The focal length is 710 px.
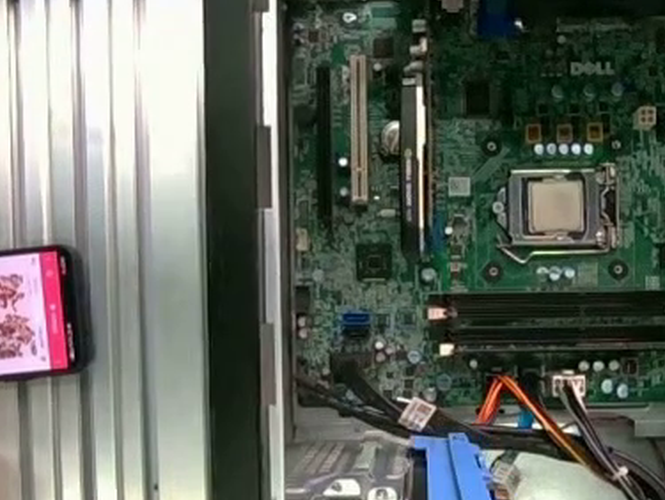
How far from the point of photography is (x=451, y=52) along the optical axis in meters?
0.432

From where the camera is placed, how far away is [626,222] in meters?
0.408

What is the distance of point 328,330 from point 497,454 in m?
0.123

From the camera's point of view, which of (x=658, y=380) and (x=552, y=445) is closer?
(x=552, y=445)

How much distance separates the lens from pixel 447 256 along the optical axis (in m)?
0.418

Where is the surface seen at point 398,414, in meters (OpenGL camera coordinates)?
(0.033, -0.083, -0.349)

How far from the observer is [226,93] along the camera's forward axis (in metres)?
0.281

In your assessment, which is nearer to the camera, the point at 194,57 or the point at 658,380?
the point at 658,380

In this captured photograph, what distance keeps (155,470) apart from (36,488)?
0.078 meters

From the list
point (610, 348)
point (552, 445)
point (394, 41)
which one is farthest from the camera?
point (394, 41)

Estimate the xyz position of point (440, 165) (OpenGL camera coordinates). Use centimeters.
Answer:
(6.5, 5.0, -42.5)

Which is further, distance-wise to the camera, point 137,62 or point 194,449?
point 137,62

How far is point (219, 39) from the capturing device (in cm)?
28.4

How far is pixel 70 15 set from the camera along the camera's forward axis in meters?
0.481

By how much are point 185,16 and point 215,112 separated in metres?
0.216

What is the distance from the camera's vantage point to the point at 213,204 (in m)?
0.277

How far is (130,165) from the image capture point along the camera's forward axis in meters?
0.466

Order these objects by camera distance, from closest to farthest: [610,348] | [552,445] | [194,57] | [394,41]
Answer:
[552,445] < [610,348] < [394,41] < [194,57]

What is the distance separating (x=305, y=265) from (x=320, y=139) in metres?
0.075

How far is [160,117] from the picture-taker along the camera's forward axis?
46.6cm

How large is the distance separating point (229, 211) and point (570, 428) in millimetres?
220

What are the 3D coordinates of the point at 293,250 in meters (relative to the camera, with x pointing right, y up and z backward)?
(-0.022, -0.001, -0.429)

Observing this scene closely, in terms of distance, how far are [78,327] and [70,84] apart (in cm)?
15.4
